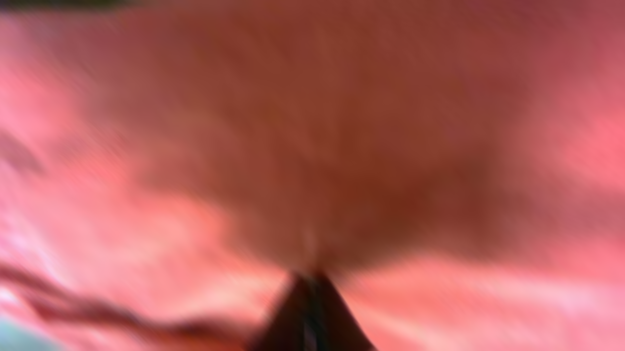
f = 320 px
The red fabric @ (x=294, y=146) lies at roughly 0.083 meters from the camera.
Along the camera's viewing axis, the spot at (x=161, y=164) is 0.102 meters out.
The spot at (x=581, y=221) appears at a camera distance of 0.068 meters.
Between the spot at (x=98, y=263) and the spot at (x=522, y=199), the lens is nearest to the spot at (x=522, y=199).
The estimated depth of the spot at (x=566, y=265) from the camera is 0.073 meters.
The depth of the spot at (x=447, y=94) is 0.065 meters.
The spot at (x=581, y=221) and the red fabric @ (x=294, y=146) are 0.067 meters apart.
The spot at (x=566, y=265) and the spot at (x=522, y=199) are 0.021 meters apart.
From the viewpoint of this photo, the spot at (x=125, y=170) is 0.109 meters away.
